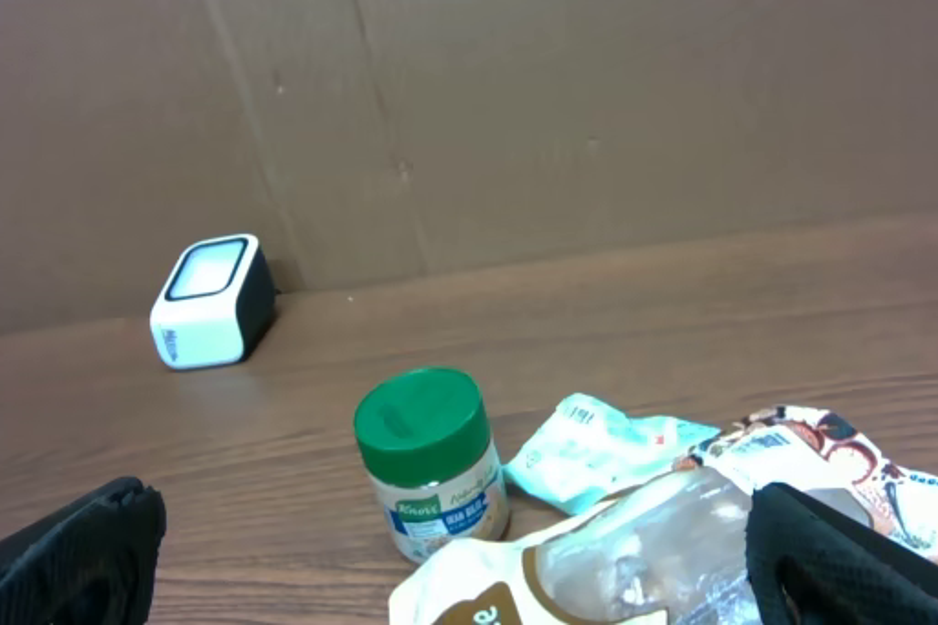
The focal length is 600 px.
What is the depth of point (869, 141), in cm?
53.4
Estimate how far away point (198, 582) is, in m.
0.330
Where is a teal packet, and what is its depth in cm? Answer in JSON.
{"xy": [607, 454], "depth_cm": 32.6}
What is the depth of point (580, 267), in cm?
59.5
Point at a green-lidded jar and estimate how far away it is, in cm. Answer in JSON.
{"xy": [423, 461], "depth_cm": 27.0}
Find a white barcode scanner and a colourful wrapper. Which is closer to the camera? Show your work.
White barcode scanner: pixel (213, 302), depth ≈ 54.7 cm
Colourful wrapper: pixel (856, 468), depth ≈ 23.8 cm
Depths: 23.8 < 54.7
Answer: colourful wrapper
